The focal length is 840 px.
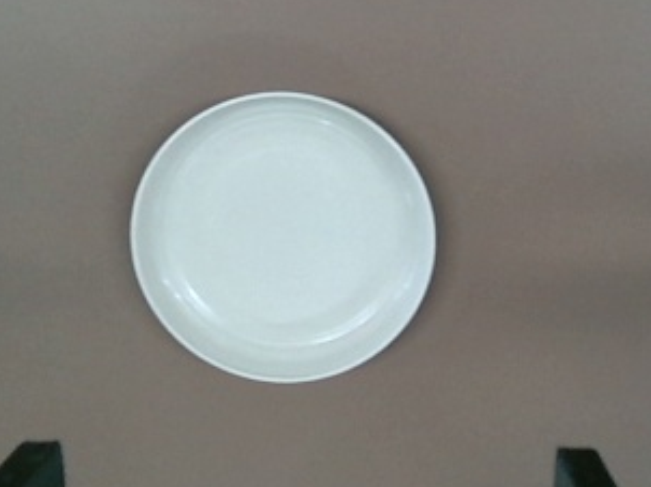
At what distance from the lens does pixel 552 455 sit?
0.609 m

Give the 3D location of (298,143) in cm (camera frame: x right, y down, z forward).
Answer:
(-1.7, -6.7, 54.9)

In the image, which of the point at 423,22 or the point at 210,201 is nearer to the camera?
the point at 423,22

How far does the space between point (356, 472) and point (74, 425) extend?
20.8 cm

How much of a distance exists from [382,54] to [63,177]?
0.759ft

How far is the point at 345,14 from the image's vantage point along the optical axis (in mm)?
529

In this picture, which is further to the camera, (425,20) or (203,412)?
(203,412)

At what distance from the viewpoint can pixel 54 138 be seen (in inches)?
22.29

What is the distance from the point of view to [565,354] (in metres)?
0.586

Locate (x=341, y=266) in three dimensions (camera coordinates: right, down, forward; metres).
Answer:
(0.012, 0.014, 0.575)

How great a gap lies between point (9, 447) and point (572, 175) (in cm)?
45.0

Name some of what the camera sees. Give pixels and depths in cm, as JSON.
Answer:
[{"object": "beige plate", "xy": [283, 235], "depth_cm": 57.1}]

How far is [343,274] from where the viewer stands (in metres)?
0.577

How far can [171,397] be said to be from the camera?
618 mm

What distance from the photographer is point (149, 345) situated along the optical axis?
1.992 ft

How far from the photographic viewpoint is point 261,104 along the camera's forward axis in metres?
0.531

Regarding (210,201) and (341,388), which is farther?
(341,388)

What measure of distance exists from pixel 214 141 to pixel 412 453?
266 millimetres
